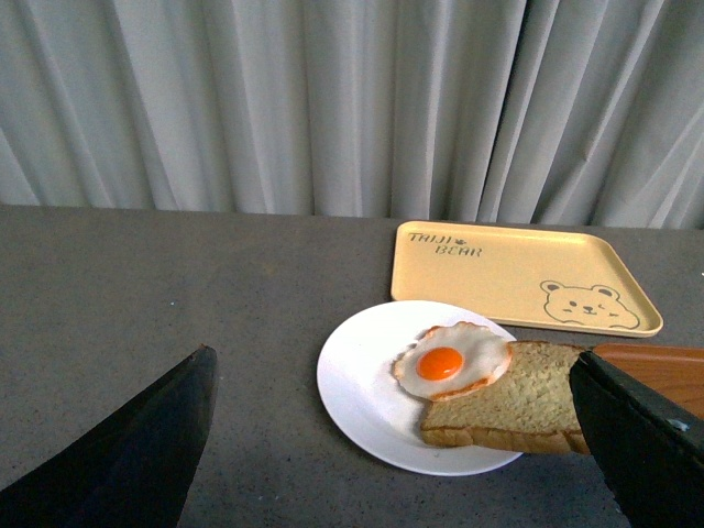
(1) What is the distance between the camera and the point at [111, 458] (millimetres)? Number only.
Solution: 65
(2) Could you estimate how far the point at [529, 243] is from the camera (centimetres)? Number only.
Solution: 64.8
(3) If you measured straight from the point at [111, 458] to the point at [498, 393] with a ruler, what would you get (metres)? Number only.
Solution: 0.323
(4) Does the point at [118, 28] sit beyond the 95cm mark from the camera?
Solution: No.
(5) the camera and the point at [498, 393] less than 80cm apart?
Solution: Yes.
